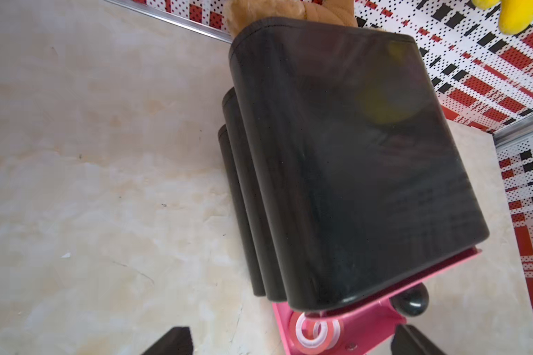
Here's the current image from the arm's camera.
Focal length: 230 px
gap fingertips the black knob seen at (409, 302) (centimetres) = 13.0
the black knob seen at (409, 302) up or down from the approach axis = down
